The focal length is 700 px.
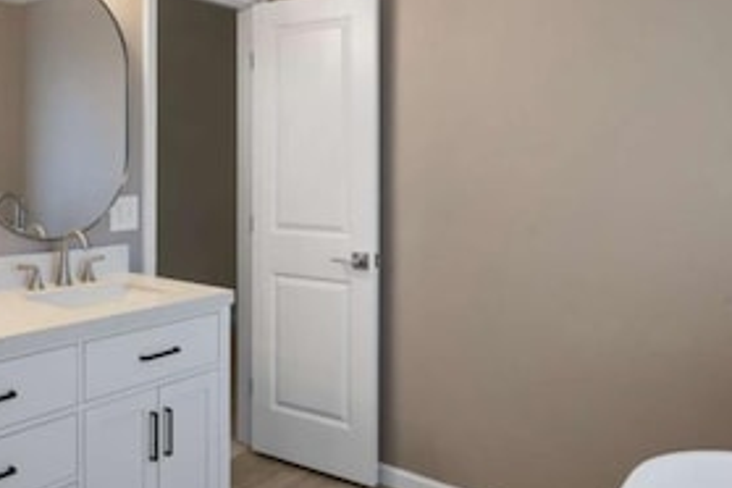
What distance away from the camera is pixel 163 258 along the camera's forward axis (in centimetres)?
449

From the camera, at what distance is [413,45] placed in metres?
2.85

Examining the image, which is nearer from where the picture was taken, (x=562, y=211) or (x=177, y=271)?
(x=562, y=211)

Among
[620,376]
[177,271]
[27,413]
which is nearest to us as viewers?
[27,413]

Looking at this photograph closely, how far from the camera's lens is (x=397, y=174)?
2.94 m

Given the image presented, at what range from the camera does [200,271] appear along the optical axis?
4.72 m

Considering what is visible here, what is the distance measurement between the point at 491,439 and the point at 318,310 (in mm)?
821

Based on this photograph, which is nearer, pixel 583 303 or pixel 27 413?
pixel 27 413

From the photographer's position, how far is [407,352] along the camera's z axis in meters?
2.99

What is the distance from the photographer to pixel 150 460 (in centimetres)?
201

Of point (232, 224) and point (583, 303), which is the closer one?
point (583, 303)

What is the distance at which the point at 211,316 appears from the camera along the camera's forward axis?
220cm

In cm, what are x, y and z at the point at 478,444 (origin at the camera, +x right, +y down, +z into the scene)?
(39, 75, 286)

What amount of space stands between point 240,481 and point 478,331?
1.18 metres

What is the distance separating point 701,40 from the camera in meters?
2.35

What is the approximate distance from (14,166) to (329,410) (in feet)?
5.46

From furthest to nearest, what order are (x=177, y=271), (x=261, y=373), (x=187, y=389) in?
1. (x=177, y=271)
2. (x=261, y=373)
3. (x=187, y=389)

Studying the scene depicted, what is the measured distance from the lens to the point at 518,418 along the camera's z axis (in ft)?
9.07

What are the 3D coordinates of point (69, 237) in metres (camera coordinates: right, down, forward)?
(-1.01, -0.02, 2.24)

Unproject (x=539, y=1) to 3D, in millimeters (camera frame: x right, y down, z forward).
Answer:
(591, -874, 2575)

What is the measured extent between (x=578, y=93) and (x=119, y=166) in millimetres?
1647

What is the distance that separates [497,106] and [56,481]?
195 centimetres

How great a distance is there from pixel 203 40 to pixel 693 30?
3106mm
